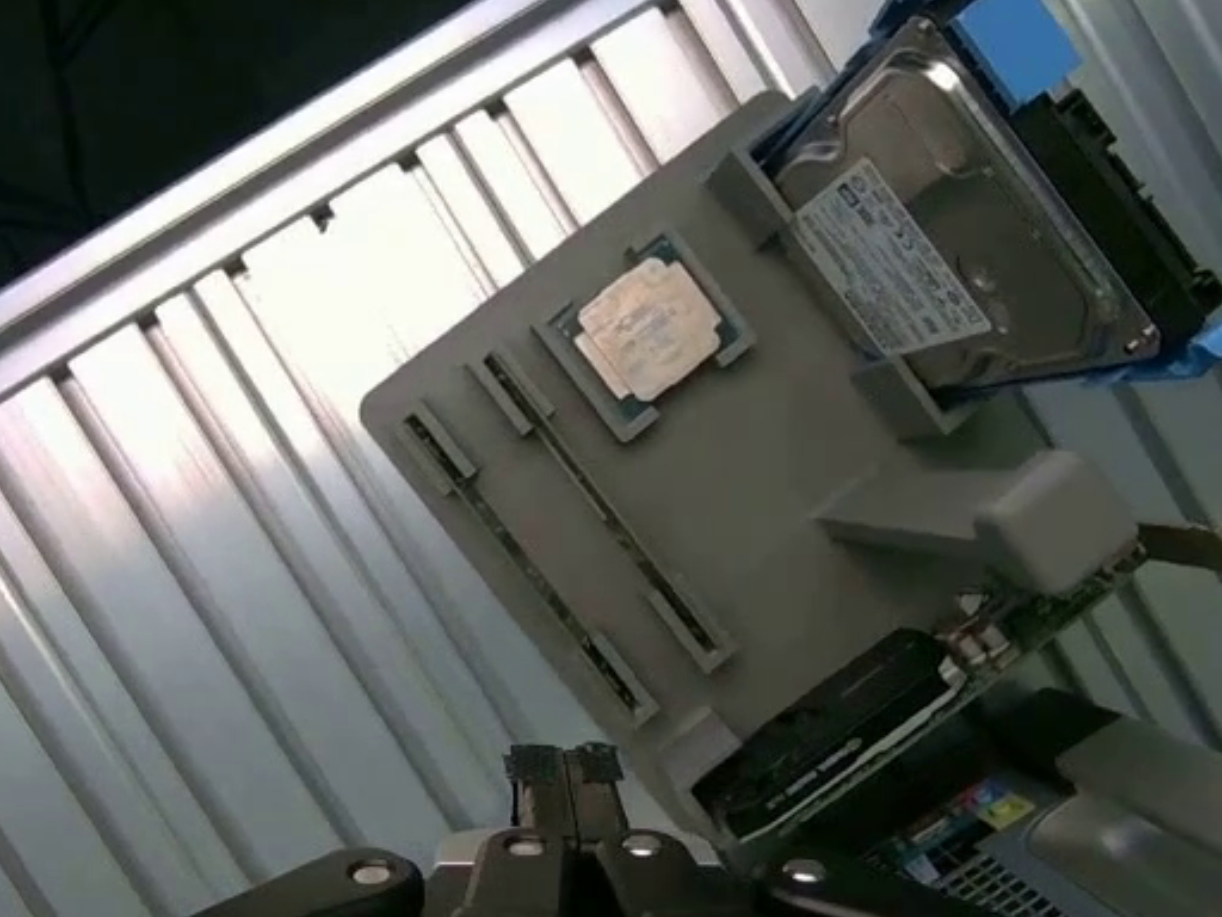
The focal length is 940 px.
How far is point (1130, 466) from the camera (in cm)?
37.8
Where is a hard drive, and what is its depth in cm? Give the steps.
Location: (932, 197)
Edge pixels: (858, 64), (1078, 371)
Apparent span = sqrt((1078 - 858)**2 + (371 - 64)**2) = 378 px
Physical span ~ 10.1 cm
Distance from the camera = focal length * physical span / apparent span = 940 * 10.1 / 378 = 25.1 cm
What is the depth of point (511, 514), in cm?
36.1
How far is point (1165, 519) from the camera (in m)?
0.379
